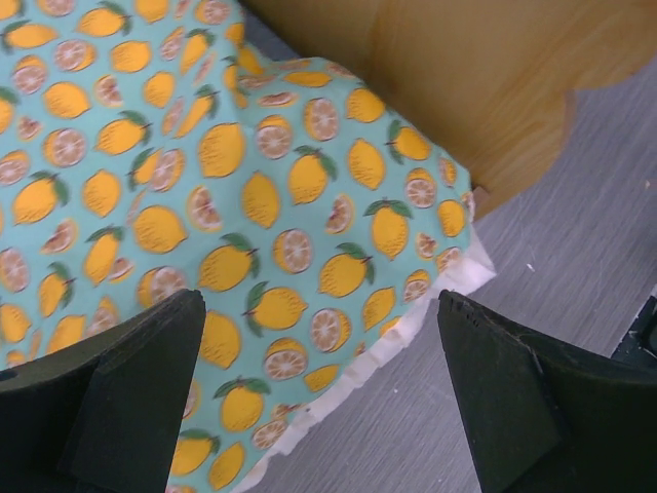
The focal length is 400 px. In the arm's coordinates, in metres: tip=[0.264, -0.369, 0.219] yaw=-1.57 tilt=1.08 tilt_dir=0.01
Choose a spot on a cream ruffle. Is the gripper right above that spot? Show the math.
Cream ruffle: at (473, 269)
Spot straight below the gripper: (322, 305)
Error right in the picture ≈ 0.088 m
Error up in the picture ≈ 0.023 m
Picture right, in the arm's axes = (cos(yaw), sin(yaw)) = (cos(-1.57), sin(-1.57)) = (0.001, -1.000)
Picture up, in the arm's axes = (-sin(yaw), cos(yaw)) = (1.000, 0.001)
Move = error right × picture right + error up × picture up = 0.088 × (0.001, -1.000) + 0.023 × (1.000, 0.001) = (0.023, -0.088) m
New position = tip + move = (0.264, -0.369) + (0.023, -0.088) = (0.287, -0.457) m
Distance to move = √(0.023² + (-0.088)²) = 0.091 m
Lined up (within 0.02 m)? 0.091 ≥ 0.02, so no
